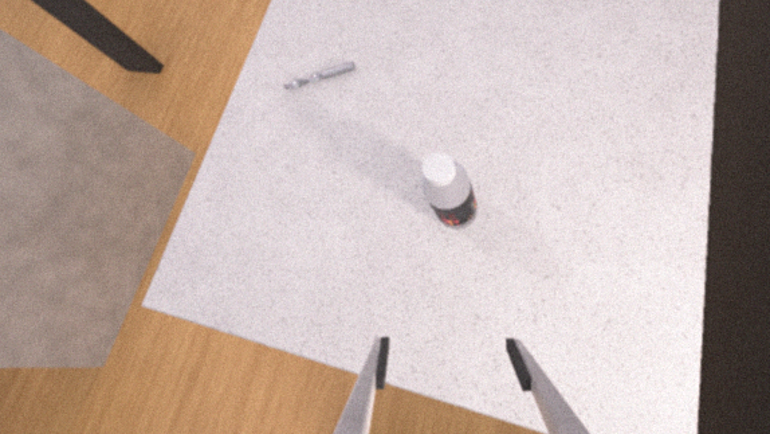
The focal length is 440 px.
**Question:** Where is the bottle seen at (448, 191) left-right relative to the gripper fingers, and how far? Roughly is fine.
**Answer:** I'd say 0.02m right.

**Question:** What is the fingertip distance to the surface at (565, 187)? Roughly is fine.
**Answer:** 0.41m from the fingertips.

**Question:** In your own frame, how far and which ways do you need to move to touch the surface at (643, 155)? Roughly is fine.
**Answer:** It needs 0.25m right, 0.04m up and 0.37m forward.

**Question:** Which horizontal and vertical shift centers the end effector on the surface at (539, 345)? Roughly is fine.
**Answer:** It needs 0.12m right and 0.16m down.

**Question:** Along the line the hand is pointing, how far ahead of the fingertips does the bottle seen at (448, 191) lie? Roughly is fine.
**Answer:** Looks like 0.29m.

**Question:** How far must you still advance to be level with the surface at (539, 345)? Roughly is fine.
**Answer:** The surface at (539, 345): 0.29m.

